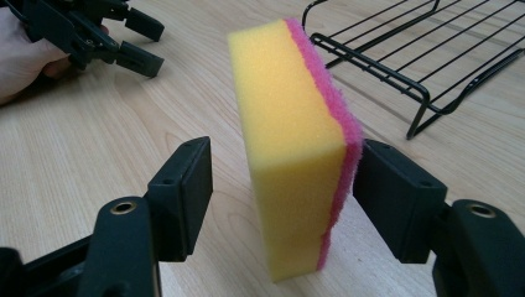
1. Width of the sponge greater than 55mm?
no
2. how long the sponge is?
111mm
